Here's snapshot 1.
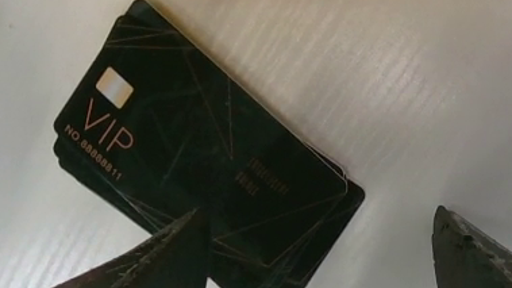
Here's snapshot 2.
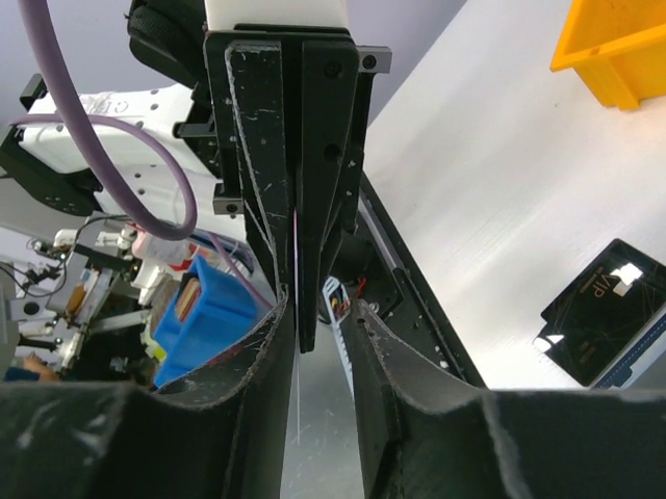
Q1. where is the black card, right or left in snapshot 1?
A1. left

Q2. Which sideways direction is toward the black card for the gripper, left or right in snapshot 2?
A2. right

